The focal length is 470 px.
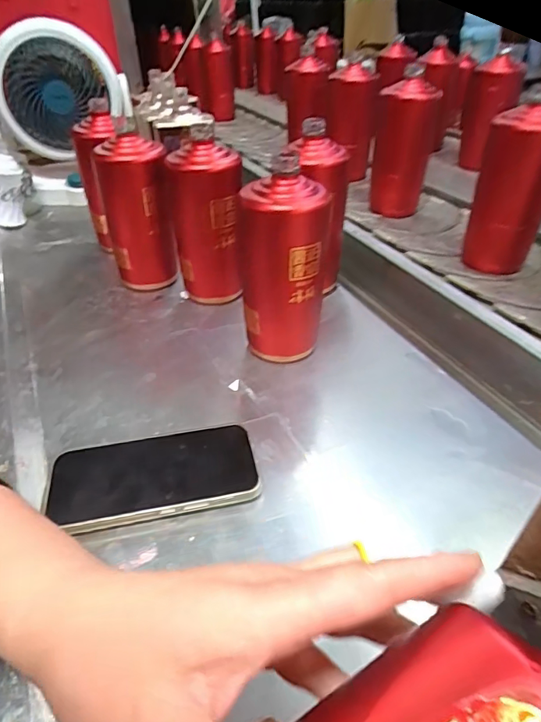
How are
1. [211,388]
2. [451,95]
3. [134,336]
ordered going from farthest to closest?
[451,95] → [134,336] → [211,388]

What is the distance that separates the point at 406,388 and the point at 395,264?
7.98 inches

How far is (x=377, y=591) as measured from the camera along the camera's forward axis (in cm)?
16.3

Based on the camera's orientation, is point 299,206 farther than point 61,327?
No

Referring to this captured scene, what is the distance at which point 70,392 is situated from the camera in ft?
1.49

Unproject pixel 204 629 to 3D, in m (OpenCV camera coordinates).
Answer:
(-0.021, 0.085, 0.147)

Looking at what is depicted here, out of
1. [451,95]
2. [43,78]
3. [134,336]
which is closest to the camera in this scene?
[134,336]

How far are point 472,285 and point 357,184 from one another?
1.245ft

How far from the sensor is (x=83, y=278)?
25.34 inches

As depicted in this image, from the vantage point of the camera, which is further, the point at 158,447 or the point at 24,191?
the point at 24,191

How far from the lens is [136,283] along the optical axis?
0.62m

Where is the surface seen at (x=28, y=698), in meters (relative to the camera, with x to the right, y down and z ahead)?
(-0.128, 0.178, 0.247)

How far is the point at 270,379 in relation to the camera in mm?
470

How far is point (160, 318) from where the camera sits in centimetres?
55.6

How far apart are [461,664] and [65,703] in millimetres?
123

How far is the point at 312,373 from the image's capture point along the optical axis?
0.48m

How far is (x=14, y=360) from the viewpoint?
18.83 inches

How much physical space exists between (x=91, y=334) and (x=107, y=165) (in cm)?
19.0

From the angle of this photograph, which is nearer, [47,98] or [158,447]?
[158,447]

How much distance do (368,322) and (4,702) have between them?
0.46 metres

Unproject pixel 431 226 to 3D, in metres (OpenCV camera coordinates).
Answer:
(0.239, -0.198, 0.690)

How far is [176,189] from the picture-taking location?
51.3cm

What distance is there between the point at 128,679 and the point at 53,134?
0.90 meters
